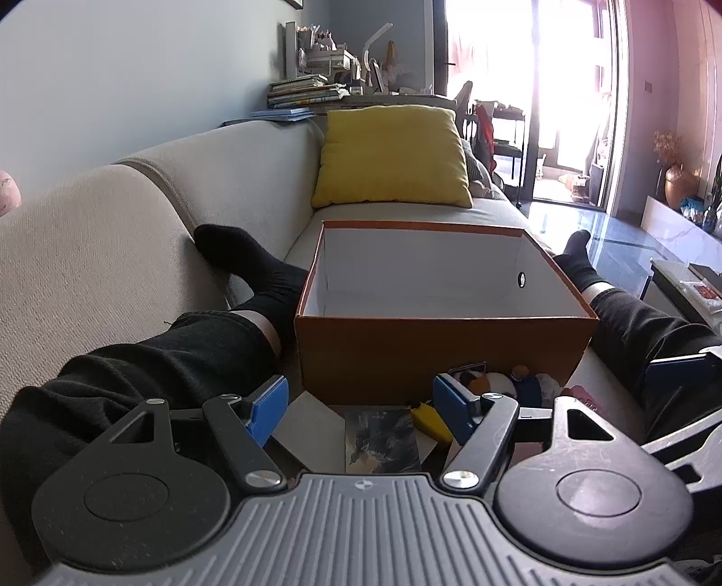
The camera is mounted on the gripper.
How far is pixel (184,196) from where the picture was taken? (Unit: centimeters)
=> 43.8
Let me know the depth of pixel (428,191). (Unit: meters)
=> 0.877
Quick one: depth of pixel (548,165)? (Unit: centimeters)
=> 258.3
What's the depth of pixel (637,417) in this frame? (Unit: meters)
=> 0.307
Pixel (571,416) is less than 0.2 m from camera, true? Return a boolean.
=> true
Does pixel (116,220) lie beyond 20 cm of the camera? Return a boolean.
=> true
